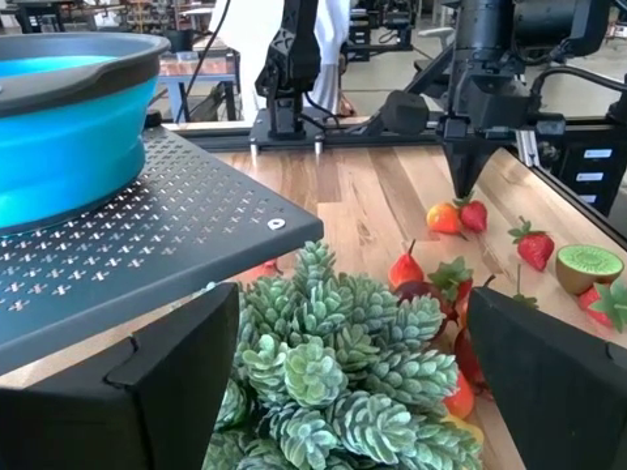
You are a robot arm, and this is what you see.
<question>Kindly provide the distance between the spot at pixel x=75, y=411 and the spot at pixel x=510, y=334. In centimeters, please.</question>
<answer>7.8 centimeters.</answer>
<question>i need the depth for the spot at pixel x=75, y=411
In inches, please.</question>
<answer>1.8 inches.</answer>
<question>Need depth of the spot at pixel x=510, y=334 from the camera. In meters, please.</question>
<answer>0.087 meters.</answer>
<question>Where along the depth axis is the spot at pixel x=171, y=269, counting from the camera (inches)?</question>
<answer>7.7 inches.</answer>
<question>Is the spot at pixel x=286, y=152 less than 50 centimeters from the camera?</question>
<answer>No.</answer>
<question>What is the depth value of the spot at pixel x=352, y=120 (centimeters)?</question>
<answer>81.1 centimeters.</answer>
